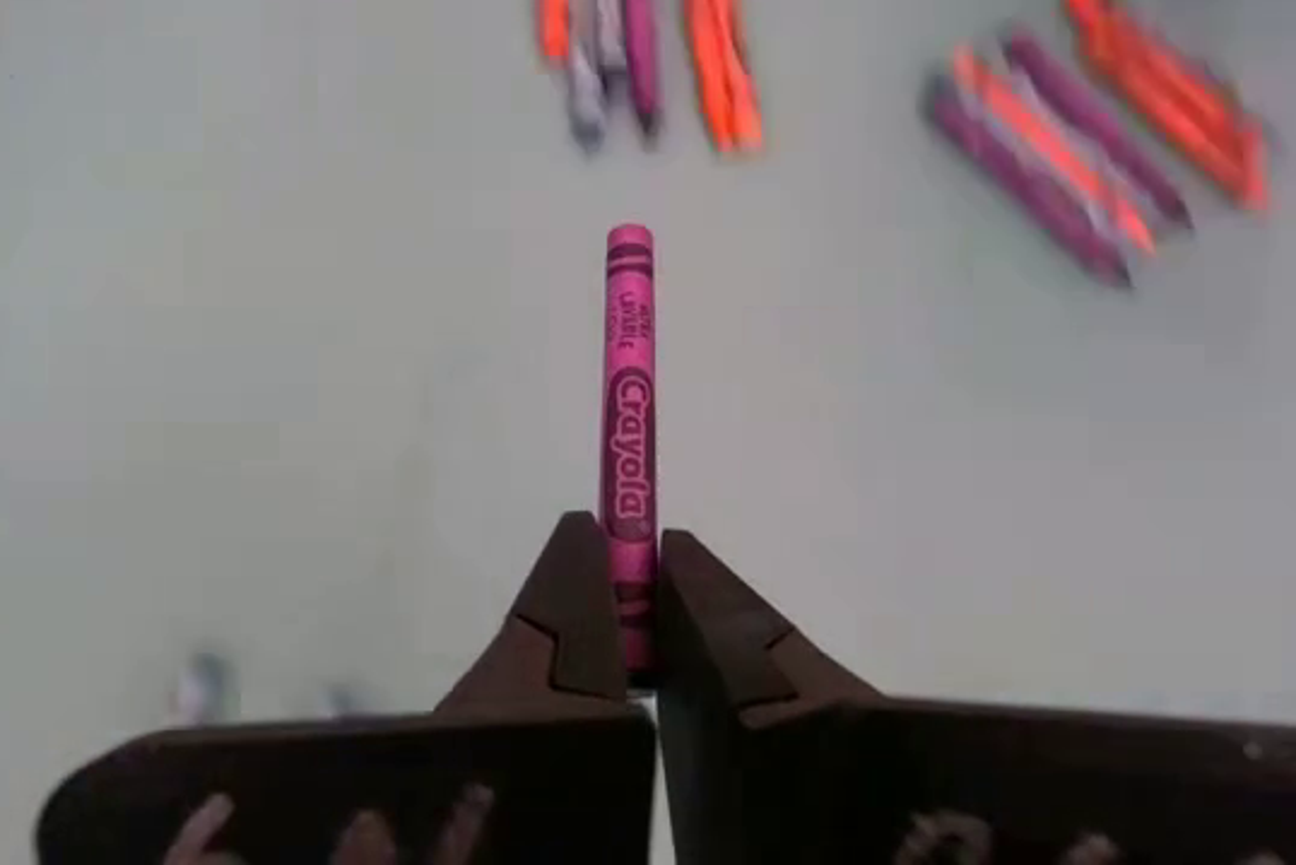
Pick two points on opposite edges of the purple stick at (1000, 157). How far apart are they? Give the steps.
True span ≈ 9.2 cm
Opposite edges: (927, 87), (1129, 281)
Apparent span = √((1129 − 927)² + (281 − 87)²) = 280 px
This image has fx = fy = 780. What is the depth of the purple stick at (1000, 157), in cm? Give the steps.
Depth = focal length × true span ÷ apparent span = 780 × 9.2 ÷ 280 = 25.6 cm
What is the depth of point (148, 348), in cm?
21.3
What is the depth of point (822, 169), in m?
0.247
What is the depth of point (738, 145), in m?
0.244
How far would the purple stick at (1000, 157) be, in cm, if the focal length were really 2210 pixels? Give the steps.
Depth = focal length × true span ÷ apparent span = 2210 × 9.2 ÷ 280 = 72.6 cm
